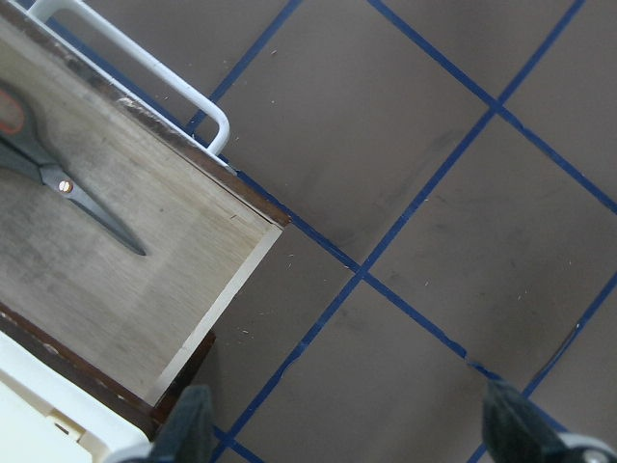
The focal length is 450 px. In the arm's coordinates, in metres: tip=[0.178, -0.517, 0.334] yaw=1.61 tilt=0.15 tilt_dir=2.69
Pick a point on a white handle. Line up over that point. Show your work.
White handle: at (194, 96)
Where the gripper would land: (304, 293)
Error right in the image ≈ -0.085 m
Error up in the image ≈ 0.165 m
Image right, in the arm's axes = (cos(yaw), sin(yaw)) = (cos(1.61), sin(1.61)) = (-0.039, 0.999)
Image up, in the arm's axes = (-sin(yaw), cos(yaw)) = (-0.999, -0.039)
Move = error right · image right + error up · image up = -0.085 · (-0.039, 0.999) + 0.165 · (-0.999, -0.039) = (-0.162, -0.091) m
Target = tip + move = (0.178, -0.517) + (-0.162, -0.091) = (0.016, -0.608) m
Length of the move = √((-0.162)² + (-0.091)²) = 0.186 m
Lined up to begin with (within 0.02 m)? 0.186 ≥ 0.02, so no
